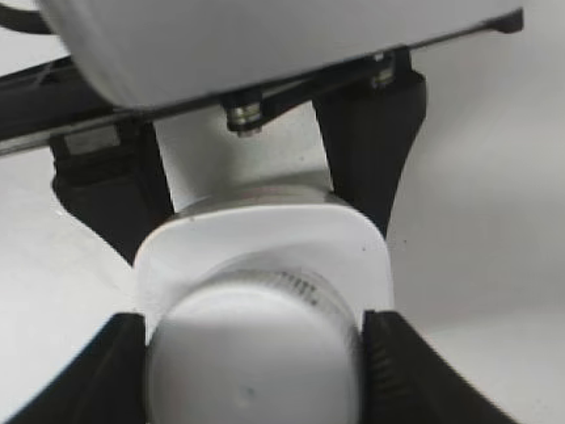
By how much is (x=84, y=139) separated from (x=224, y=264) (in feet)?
0.189

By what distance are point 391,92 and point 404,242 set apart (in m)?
0.082

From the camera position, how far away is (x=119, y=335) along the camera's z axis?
4.13 inches

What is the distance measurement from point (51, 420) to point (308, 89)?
0.105m

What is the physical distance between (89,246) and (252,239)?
11.7 cm

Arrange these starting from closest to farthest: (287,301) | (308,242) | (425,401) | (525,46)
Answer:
1. (425,401)
2. (287,301)
3. (308,242)
4. (525,46)

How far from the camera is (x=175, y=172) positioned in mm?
236

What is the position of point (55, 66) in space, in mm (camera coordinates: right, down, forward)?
(-60, -38, 170)

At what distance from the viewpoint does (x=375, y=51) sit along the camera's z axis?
9.1 cm

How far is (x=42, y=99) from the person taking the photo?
157 mm

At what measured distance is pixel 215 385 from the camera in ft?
0.363

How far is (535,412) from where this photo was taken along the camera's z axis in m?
0.234

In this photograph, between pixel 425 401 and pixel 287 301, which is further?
pixel 287 301

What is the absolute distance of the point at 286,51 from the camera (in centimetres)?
8.8

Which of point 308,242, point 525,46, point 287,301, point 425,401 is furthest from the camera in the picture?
point 525,46

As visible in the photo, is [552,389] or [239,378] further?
[552,389]

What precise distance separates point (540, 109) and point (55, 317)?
0.623 ft

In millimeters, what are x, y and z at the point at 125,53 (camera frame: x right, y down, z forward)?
(-20, -21, 83)

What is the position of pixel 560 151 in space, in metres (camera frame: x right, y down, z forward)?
(0.096, -0.021, 0.228)

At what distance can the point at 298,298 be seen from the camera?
110 millimetres

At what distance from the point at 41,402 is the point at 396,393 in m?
0.051

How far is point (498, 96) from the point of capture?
229mm

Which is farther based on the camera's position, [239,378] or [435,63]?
[435,63]
